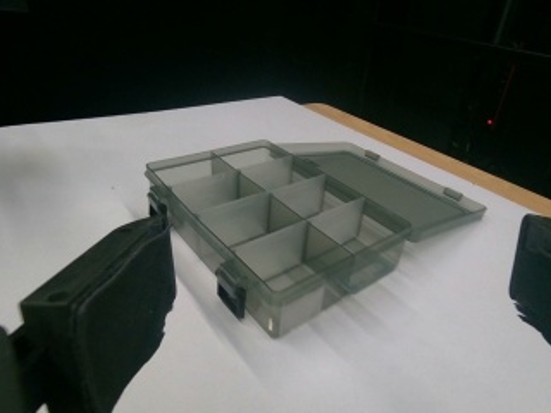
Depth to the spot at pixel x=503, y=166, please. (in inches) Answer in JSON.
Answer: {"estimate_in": 68.6}
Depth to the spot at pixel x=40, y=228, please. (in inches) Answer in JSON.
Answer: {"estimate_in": 12.7}
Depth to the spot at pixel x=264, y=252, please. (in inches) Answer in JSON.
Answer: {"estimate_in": 10.2}
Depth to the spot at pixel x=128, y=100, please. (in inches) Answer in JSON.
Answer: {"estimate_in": 38.9}
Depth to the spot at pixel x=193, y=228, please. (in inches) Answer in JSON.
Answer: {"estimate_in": 10.7}
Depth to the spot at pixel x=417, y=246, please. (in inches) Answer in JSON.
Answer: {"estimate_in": 12.7}
